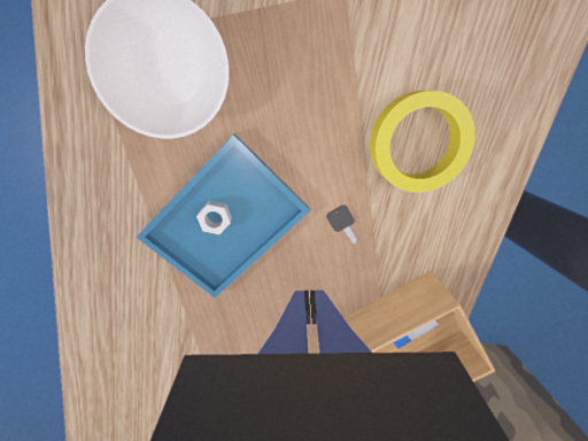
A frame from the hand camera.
est. distance the tray seen at 248,227 to the nut seen at 210,224: 44mm.
measured depth of the bowl seen at 157,64: 344mm.
estimated 3D distance, the key seen at 341,221 to the bin seen at 415,314: 138mm.
the bin seen at 415,314 depth (from camera): 407mm.
Euclidean distance the spot at pixel 264,276 to the bowl seen at 157,64: 263mm.
camera-to-nut seen at 210,224 distance: 400mm.
the spot at pixel 121,100 distance from the spot at pixel 474,76: 361mm.
